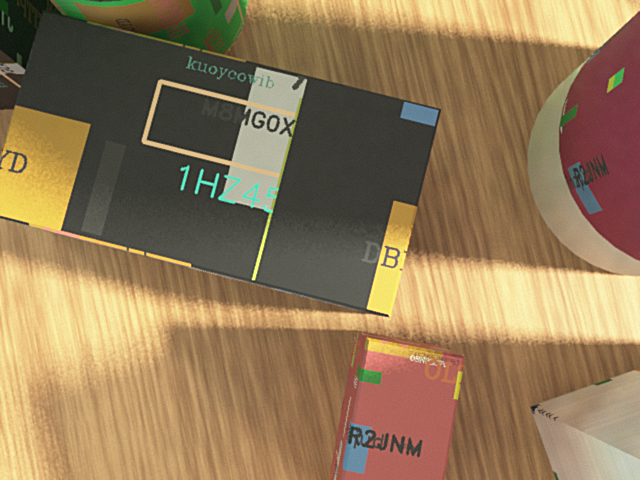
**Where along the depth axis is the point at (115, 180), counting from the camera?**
0.227 meters.

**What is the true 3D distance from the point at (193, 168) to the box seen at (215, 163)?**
0.007 meters.

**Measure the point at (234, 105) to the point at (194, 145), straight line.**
0.017 meters.

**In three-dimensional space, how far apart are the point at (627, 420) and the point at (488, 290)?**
0.080 meters.

